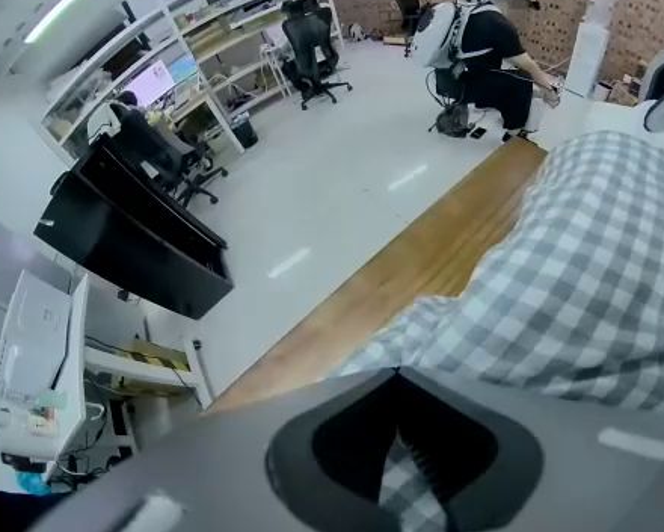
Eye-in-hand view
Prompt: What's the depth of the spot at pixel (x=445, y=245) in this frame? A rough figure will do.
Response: Roughly 31 cm from the viewpoint.

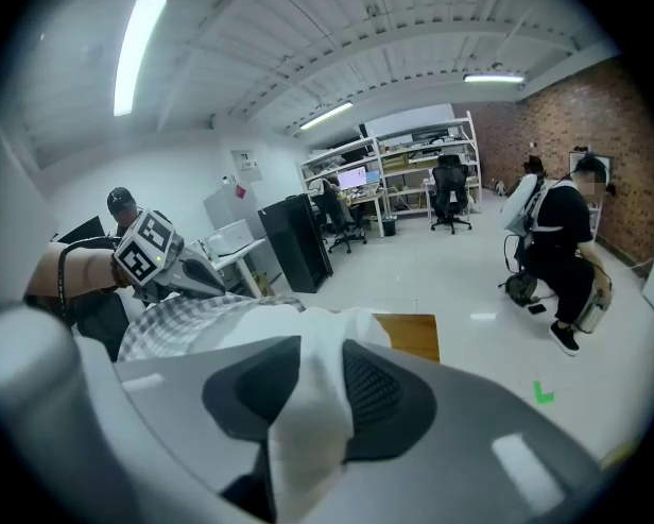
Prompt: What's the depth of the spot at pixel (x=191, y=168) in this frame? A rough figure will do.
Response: Roughly 159 cm from the viewpoint.

